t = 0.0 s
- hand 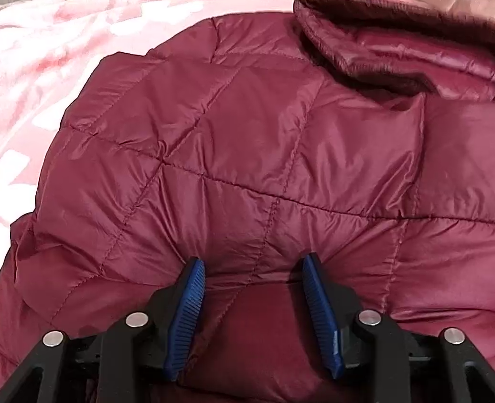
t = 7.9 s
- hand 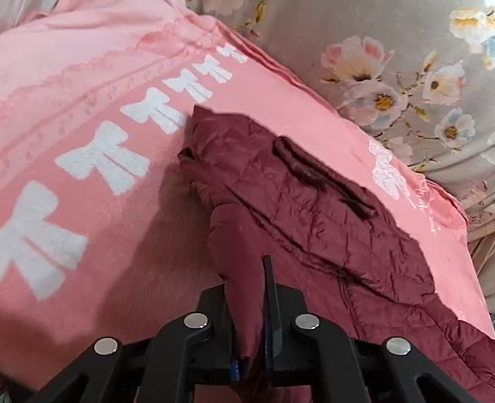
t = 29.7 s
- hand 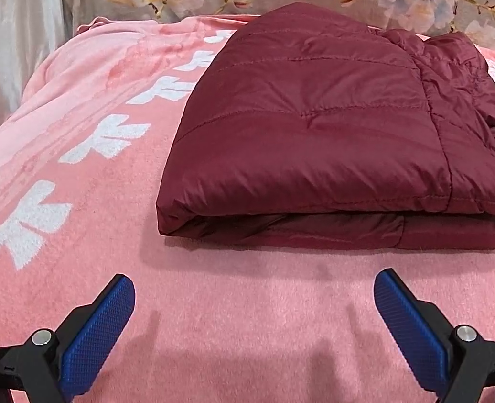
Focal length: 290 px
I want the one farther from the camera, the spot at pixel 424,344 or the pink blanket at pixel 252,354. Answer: the pink blanket at pixel 252,354
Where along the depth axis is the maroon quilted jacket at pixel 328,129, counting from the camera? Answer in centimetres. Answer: 14.8 cm
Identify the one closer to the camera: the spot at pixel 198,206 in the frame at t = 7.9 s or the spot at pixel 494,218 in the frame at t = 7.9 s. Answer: the spot at pixel 198,206 in the frame at t = 7.9 s
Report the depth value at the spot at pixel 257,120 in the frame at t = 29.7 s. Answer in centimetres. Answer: 15.9 cm
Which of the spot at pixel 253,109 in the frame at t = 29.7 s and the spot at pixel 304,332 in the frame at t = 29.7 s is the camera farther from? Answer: the spot at pixel 253,109 in the frame at t = 29.7 s
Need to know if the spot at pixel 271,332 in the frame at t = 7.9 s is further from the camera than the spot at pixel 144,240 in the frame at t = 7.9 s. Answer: no
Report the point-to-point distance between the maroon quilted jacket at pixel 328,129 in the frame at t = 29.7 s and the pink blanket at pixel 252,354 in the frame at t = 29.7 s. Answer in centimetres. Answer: 12.3 cm
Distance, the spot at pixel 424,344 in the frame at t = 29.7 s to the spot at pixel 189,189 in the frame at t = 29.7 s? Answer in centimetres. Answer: 12.9 cm
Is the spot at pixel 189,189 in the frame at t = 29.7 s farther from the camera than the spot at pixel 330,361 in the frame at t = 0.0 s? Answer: yes
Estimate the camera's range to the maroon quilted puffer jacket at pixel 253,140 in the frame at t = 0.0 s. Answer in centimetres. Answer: 14.2 cm
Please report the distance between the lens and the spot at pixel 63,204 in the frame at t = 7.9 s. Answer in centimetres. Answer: 24.8 cm
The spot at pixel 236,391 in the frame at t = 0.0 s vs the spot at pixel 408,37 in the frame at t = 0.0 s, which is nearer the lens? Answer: the spot at pixel 236,391 in the frame at t = 0.0 s
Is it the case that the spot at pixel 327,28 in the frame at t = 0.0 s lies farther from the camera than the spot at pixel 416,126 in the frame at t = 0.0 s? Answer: yes
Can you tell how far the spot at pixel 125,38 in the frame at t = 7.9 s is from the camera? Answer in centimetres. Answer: 52.6 cm
